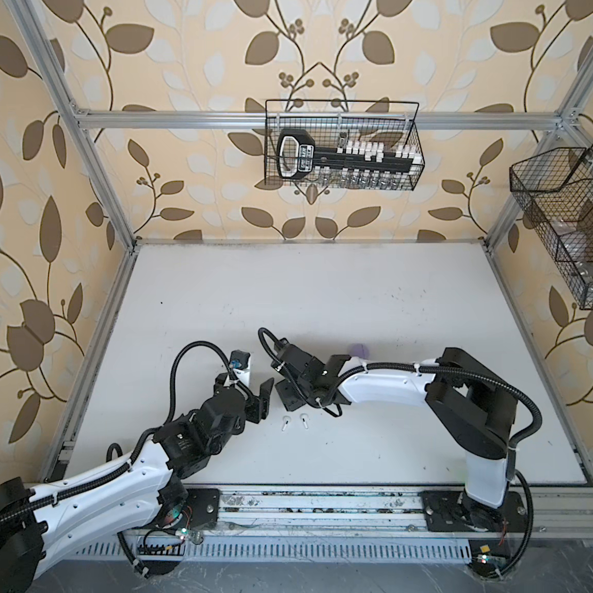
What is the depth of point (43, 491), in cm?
46.8
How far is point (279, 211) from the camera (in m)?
1.173
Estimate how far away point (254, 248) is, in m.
1.226
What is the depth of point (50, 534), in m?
0.442
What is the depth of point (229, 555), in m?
0.712
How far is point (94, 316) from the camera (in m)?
1.074
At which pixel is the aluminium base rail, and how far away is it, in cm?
(244, 513), 76.3 cm
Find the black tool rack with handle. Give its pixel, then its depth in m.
(298, 155), 0.847 m
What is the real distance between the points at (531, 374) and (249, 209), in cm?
88.6
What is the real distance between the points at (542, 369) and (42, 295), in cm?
124.0
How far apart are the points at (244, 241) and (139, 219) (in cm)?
34.1
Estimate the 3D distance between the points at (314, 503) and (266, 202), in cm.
79.1
